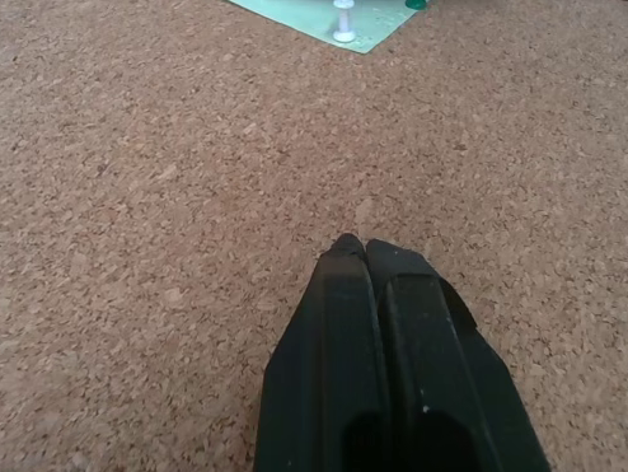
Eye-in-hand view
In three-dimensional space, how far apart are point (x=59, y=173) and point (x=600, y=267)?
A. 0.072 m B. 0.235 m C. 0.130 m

C.

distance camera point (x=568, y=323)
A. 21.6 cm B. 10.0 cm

B.

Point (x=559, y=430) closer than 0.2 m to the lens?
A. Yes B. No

A.

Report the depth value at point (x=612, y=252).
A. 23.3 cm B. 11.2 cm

B.

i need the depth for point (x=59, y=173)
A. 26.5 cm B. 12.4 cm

B.

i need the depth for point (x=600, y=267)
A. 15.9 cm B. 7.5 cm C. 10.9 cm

C.

